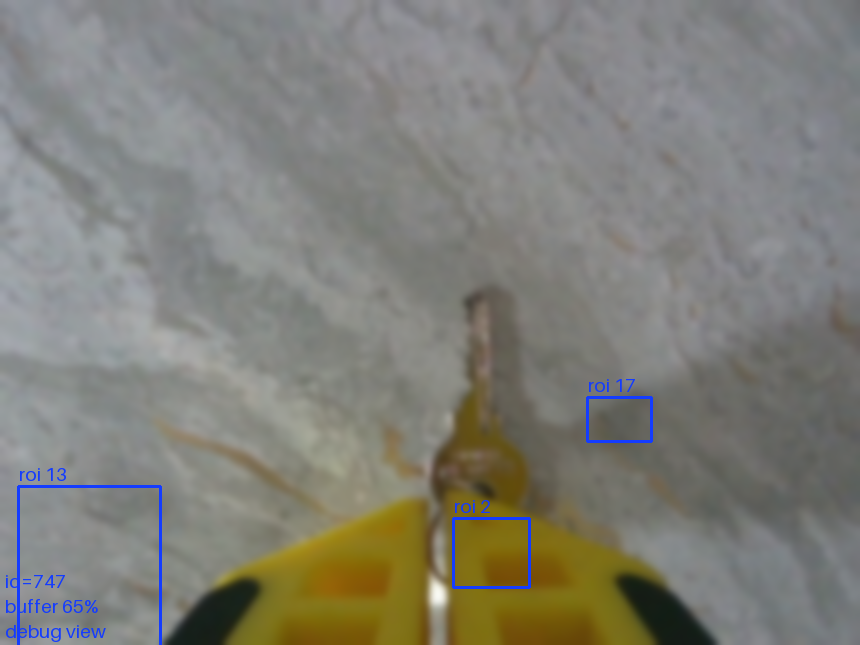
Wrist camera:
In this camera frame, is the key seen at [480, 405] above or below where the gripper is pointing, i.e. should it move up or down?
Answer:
up
